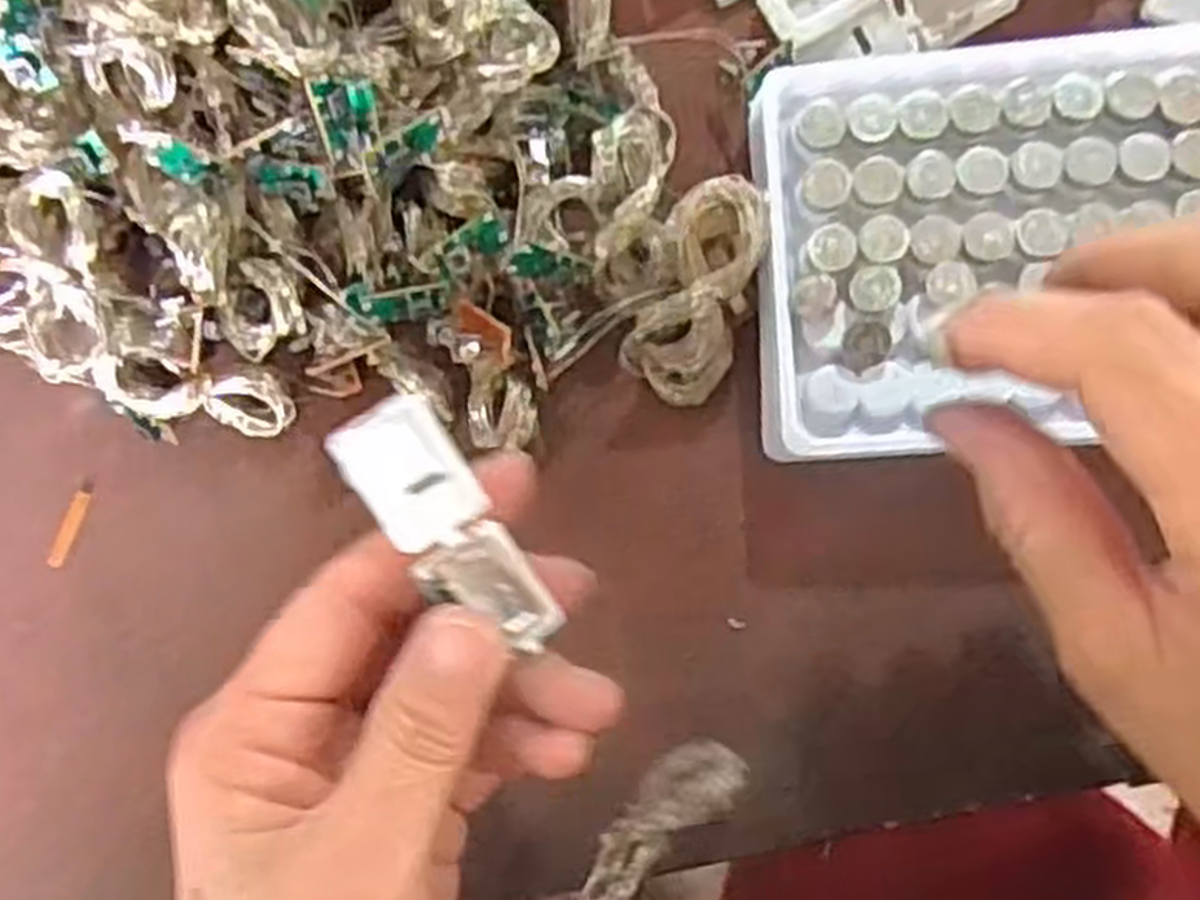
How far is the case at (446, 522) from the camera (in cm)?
23.4
